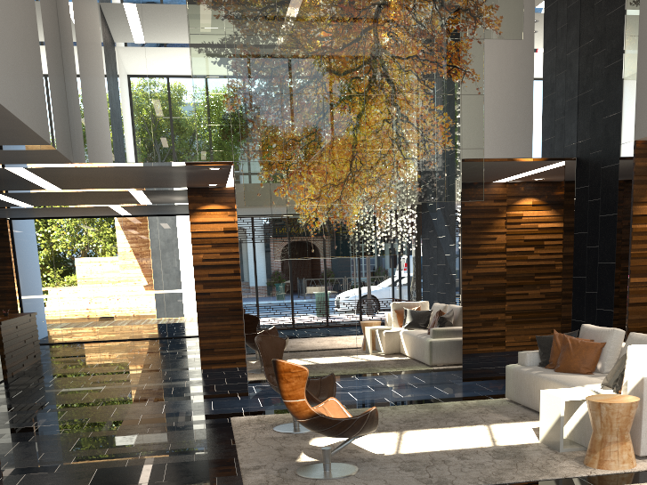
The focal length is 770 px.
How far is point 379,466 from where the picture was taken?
580 cm

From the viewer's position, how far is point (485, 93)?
10.1 metres

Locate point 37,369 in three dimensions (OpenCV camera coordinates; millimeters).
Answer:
(-4865, 2138, 13112)

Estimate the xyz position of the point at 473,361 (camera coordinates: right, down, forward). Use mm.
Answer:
(2364, 1829, 11937)

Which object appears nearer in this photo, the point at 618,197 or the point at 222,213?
the point at 618,197

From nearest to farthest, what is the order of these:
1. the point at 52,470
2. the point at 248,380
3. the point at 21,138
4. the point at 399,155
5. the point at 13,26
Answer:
the point at 52,470 < the point at 13,26 < the point at 21,138 < the point at 399,155 < the point at 248,380

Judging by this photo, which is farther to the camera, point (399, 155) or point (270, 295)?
point (270, 295)

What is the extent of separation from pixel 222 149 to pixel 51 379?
17.6 feet

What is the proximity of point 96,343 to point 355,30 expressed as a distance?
36.5 ft

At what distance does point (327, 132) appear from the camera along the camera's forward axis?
882 centimetres

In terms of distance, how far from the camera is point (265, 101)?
344 inches

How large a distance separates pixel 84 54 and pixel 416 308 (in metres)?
4.78

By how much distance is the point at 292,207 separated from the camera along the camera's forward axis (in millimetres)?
8736

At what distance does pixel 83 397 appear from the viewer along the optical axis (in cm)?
994

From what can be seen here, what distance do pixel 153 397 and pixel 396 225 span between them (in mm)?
3759

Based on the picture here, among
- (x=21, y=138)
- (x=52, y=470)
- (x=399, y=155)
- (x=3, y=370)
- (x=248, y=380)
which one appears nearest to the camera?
(x=52, y=470)

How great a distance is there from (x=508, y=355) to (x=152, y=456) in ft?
24.8

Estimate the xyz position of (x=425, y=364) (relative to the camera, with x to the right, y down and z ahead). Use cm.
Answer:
(133, 155, 986)

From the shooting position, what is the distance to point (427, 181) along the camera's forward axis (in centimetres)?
898

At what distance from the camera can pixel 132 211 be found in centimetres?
1687

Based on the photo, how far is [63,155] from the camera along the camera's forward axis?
8.66m

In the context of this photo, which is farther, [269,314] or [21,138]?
[269,314]

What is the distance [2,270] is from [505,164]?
1176 cm
